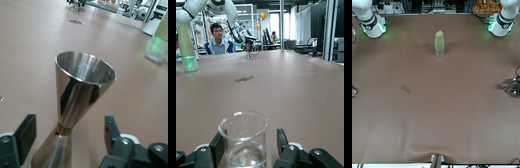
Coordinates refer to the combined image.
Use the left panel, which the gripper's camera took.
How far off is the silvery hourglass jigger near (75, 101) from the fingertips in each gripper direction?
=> 0.3 inches right; 1.4 inches up; 1.3 inches back
